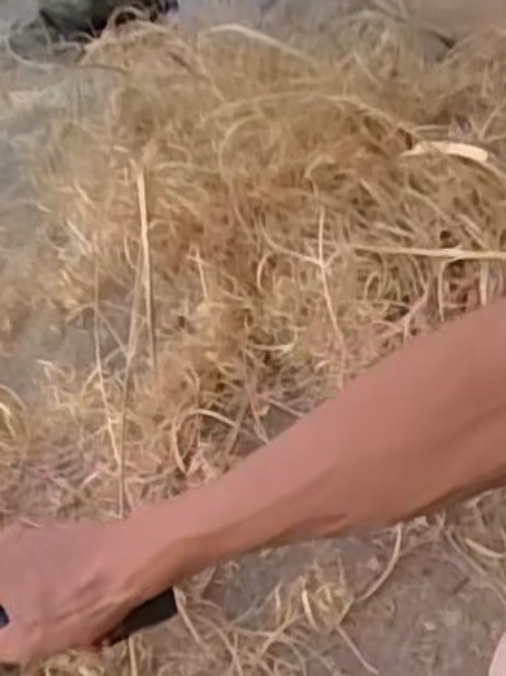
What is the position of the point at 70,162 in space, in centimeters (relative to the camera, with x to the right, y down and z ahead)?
(-19.4, -18.3, 101.2)

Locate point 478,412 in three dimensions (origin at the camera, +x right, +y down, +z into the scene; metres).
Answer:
(0.096, 0.032, 0.400)

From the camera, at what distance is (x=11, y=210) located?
1.045 meters

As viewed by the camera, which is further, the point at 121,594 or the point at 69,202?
the point at 69,202

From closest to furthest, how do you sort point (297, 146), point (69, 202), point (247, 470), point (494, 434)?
point (494, 434) → point (247, 470) → point (297, 146) → point (69, 202)

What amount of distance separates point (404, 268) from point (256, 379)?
0.158 meters

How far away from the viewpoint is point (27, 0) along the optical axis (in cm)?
152.3

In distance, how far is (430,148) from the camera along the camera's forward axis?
2.461 ft

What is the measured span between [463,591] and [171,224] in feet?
1.394

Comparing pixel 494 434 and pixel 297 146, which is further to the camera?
pixel 297 146

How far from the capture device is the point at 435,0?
36.91 inches

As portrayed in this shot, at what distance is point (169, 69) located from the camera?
3.239 feet

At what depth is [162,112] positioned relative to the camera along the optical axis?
1001 millimetres

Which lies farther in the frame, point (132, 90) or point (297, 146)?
point (132, 90)

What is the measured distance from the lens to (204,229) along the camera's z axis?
2.968 ft

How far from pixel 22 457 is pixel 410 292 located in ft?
1.188

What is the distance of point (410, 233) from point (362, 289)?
0.062 m

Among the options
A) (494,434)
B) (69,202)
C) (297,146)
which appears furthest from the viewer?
(69,202)

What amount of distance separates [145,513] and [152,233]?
1.400 feet

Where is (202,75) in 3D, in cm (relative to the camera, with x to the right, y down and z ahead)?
(-4.9, -24.6, 92.1)

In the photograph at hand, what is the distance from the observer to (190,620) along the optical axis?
25.69 inches

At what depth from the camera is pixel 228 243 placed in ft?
2.979

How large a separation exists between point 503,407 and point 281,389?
0.421m
